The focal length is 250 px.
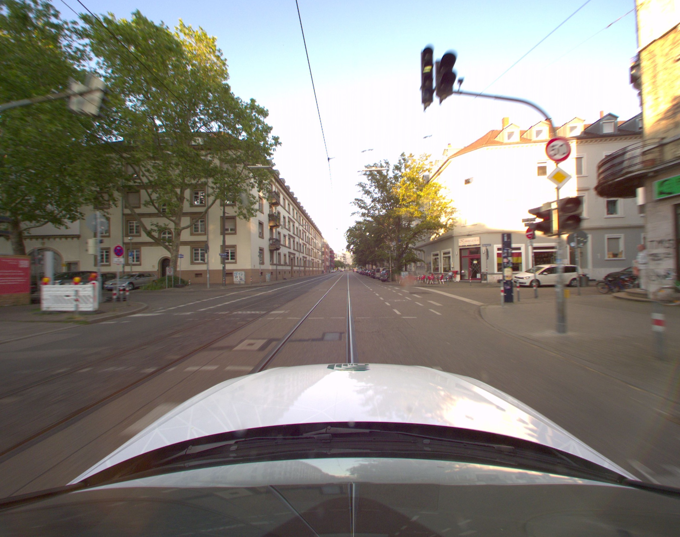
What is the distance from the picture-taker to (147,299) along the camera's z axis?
15057 mm

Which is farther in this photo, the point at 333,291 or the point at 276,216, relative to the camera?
the point at 276,216

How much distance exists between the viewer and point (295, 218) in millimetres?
51425

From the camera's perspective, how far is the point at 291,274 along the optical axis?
155 feet

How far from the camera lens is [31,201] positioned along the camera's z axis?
26.1m

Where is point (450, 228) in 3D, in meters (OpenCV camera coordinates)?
(9.35, -3.33, 22.49)

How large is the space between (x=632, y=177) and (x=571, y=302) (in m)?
4.85

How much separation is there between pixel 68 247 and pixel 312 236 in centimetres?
5435

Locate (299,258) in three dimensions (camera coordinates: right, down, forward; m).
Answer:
(-9.90, -1.78, 55.21)

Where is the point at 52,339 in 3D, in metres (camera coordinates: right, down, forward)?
(-7.34, 1.79, 6.39)

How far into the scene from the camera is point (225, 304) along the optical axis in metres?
12.2

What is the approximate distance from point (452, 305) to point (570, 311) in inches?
145

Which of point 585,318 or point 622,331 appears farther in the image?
point 585,318

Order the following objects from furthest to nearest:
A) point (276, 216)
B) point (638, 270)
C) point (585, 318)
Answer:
1. point (276, 216)
2. point (638, 270)
3. point (585, 318)

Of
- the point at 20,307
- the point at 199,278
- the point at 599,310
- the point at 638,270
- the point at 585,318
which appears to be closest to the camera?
the point at 585,318

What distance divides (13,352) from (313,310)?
7.30 metres

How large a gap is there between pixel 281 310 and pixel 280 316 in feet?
5.07

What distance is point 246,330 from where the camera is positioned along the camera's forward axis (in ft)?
21.6

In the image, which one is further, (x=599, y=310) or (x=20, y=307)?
(x=20, y=307)

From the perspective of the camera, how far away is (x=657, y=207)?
8496 mm

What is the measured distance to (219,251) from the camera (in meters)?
27.9

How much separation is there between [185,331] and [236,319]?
164cm

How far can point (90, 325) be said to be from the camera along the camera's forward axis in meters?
8.07
